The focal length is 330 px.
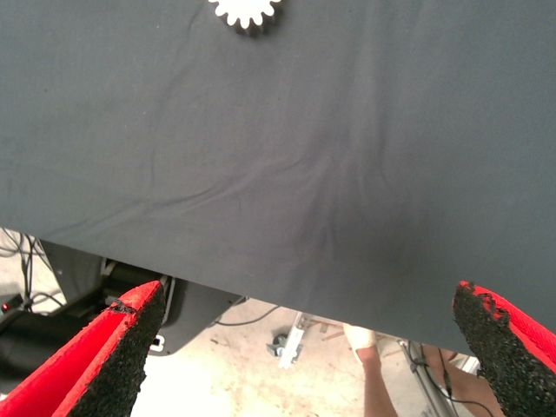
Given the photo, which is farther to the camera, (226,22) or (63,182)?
(63,182)

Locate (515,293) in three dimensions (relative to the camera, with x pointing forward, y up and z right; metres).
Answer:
(0.319, -0.087, 0.224)

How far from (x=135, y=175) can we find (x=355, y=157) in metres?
0.194

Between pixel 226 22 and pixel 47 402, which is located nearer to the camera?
pixel 47 402

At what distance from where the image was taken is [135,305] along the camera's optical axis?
8.2 centimetres

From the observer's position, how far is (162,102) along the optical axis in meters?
0.278

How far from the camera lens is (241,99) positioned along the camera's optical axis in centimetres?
27.6

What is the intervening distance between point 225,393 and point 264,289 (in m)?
1.331

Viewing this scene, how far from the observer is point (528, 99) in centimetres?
27.3

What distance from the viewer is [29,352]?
0.526 metres

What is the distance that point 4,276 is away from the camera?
4.180 ft

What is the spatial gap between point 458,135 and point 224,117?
0.652ft

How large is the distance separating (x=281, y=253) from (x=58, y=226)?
8.25 inches

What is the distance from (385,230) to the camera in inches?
12.05

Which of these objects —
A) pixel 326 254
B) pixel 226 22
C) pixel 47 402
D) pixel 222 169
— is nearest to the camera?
pixel 47 402

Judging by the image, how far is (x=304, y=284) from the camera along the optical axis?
32.2 centimetres

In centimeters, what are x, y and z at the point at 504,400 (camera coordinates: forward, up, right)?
(7.8, -4.7, 5.2)

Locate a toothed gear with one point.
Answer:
(245, 9)
